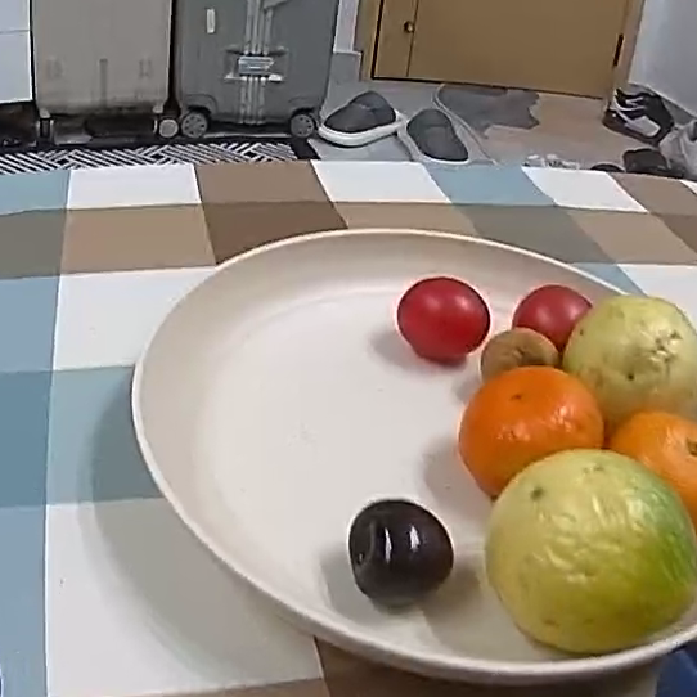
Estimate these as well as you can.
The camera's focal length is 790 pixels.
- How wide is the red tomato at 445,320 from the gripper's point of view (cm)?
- 3.0 centimeters or so.
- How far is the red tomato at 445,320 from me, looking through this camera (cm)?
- Estimated at 26.5 centimeters.
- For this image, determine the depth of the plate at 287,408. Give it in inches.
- I'd say 9.9 inches.
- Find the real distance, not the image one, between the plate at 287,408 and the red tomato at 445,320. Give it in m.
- 0.062 meters
